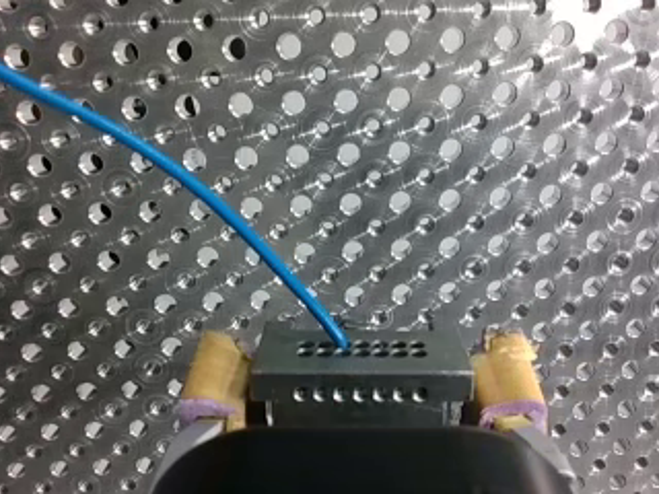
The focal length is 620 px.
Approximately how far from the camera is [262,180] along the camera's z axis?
0.815 ft

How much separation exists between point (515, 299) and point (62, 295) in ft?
0.630

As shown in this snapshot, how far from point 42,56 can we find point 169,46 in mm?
47

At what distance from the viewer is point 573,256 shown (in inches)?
10.21

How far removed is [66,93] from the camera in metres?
0.241

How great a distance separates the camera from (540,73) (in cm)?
23.9

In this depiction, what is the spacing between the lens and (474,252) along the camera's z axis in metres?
0.259

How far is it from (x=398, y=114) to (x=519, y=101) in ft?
0.157

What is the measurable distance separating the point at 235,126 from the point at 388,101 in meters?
0.060

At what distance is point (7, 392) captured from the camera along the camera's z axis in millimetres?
279

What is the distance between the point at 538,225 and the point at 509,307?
38 millimetres

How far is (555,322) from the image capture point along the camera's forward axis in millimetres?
267

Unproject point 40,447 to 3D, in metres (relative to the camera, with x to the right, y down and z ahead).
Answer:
(-0.131, 0.091, 0.287)

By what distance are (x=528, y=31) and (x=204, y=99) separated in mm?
125

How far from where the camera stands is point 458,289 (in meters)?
0.263

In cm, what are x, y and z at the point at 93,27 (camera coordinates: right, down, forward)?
(-8.6, -8.0, 23.4)

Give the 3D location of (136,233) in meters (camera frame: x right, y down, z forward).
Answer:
(-0.079, -0.005, 0.260)

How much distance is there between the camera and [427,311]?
26.6 centimetres
